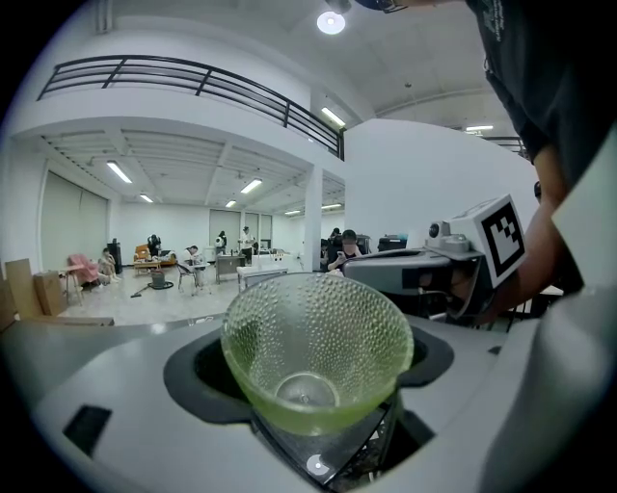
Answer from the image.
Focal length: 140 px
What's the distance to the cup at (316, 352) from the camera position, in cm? Estimated at 8.9 cm.
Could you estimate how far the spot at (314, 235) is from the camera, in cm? Depth: 267.2 cm.
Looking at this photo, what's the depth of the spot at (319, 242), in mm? It's about 2768 mm away.
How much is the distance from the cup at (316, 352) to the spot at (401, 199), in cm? Roughly 297.4 cm in a straight line.
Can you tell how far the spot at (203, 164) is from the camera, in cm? It's about 241.8 cm away.
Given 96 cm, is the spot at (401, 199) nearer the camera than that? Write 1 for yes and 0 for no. 0
